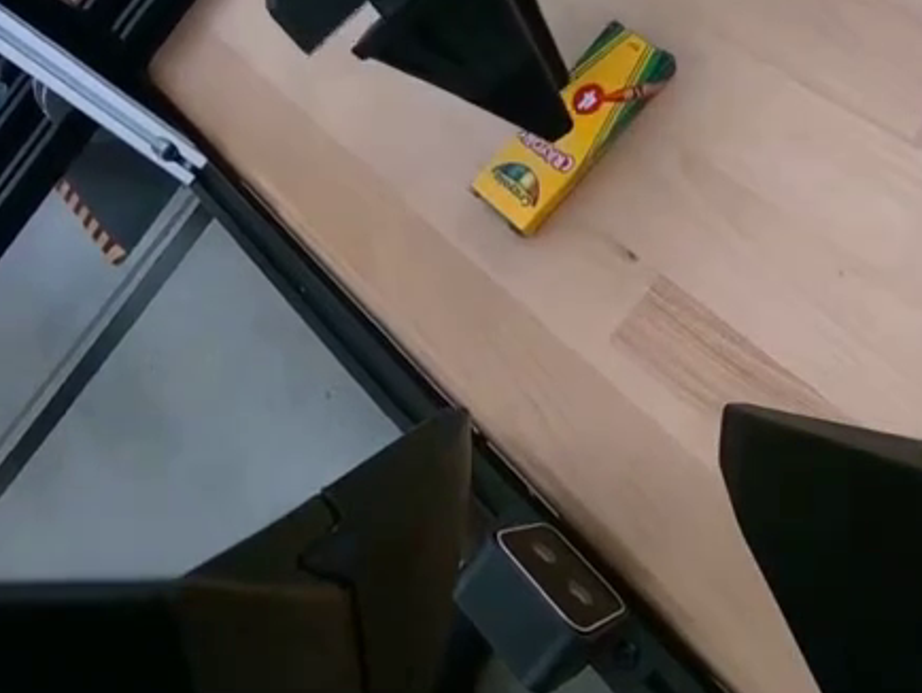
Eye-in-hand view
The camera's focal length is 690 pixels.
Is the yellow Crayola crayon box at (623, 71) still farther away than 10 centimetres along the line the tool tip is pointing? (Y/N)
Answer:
Y
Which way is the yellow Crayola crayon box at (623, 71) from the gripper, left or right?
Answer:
Right
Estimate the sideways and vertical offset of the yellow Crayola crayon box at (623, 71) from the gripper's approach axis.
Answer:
Right 2.4 centimetres; up 5.2 centimetres
